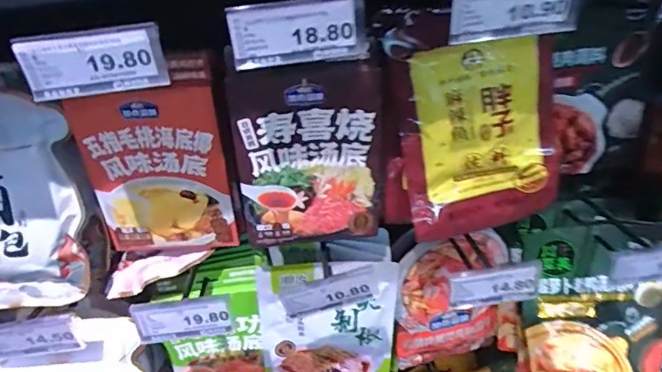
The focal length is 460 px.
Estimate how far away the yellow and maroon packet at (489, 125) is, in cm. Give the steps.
Opposite edges: (477, 42), (477, 230)
True span ~ 19.8 cm
Apparent span = 230 - 42 = 188 px
Distance from the camera = focal length * true span / apparent span = 460 * 19.8 / 188 = 48.4 cm
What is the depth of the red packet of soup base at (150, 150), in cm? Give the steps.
Opposite edges: (168, 52), (167, 249)
True span ~ 20.2 cm
Apparent span = sqrt((168 - 167)**2 + (249 - 52)**2) = 197 px
Distance from the camera = focal length * true span / apparent span = 460 * 20.2 / 197 = 47.2 cm
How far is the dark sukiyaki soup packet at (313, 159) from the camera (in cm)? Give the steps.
Opposite edges: (303, 63), (303, 240)
True span ~ 17.3 cm
Apparent span = 240 - 63 = 177 px
Distance from the camera = focal length * true span / apparent span = 460 * 17.3 / 177 = 45.0 cm
